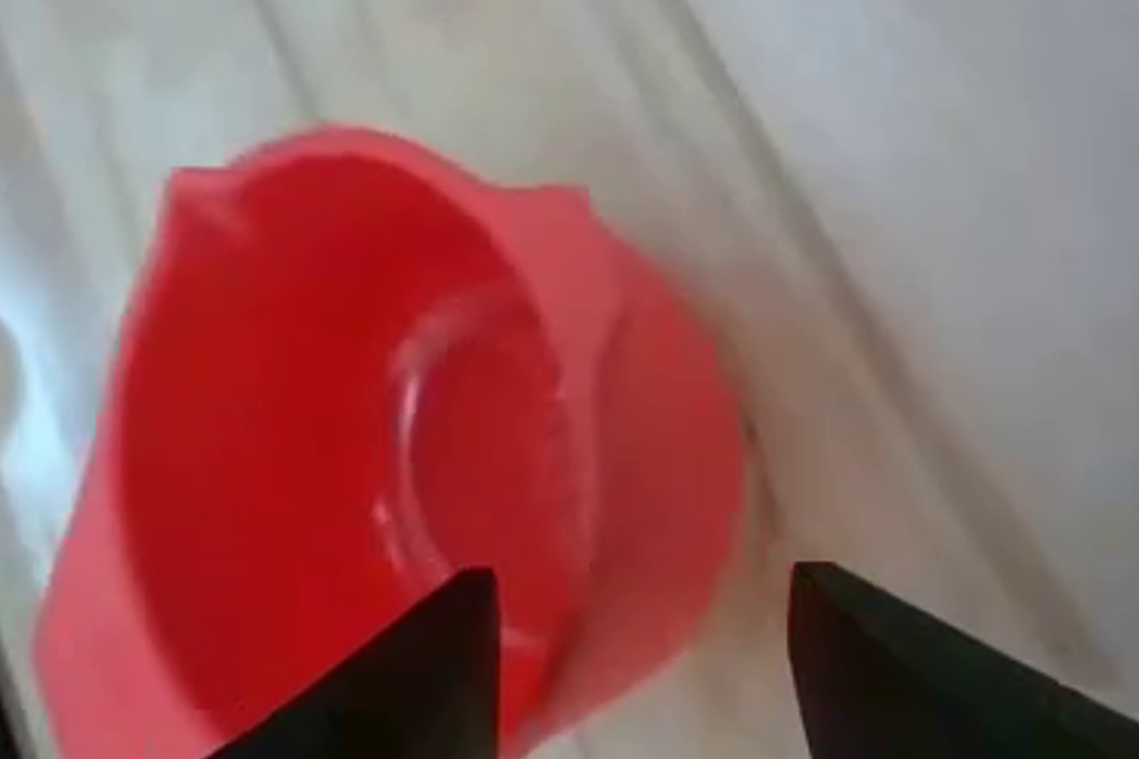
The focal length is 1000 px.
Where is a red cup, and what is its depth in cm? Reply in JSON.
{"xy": [378, 430], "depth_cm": 16.8}
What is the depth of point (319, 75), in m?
0.189
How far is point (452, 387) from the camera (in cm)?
16.3
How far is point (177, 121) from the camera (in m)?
0.213
